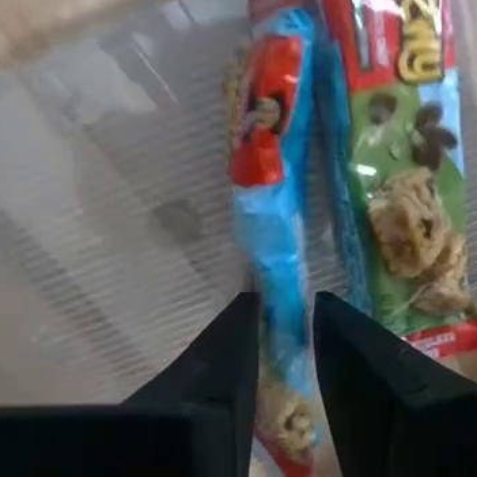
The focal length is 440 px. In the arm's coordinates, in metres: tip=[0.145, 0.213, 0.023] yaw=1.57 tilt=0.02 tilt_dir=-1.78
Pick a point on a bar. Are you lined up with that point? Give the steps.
Bar: pixel (268, 204)
Spot straight below the gripper: (283, 309)
Error right in the image ≈ -0.005 m
Error up in the image ≈ 0.029 m
Image right, in the arm's axes = (cos(yaw), sin(yaw)) = (cos(1.57), sin(1.57)) = (0.001, 1.000)
Image up, in the arm's axes = (-sin(yaw), cos(yaw)) = (-1.000, 0.001)
Move = error right × image right + error up × image up = -0.005 × (0.001, 1.000) + 0.029 × (-1.000, 0.001) = (-0.029, -0.005) m
Goal = tip + move = (0.145, 0.213) + (-0.029, -0.005) = (0.116, 0.208) m
Distance to move = √((-0.029)² + (-0.005)²) = 0.029 m
Lined up (within 0.02 m)? 0.029 ≥ 0.02, so no
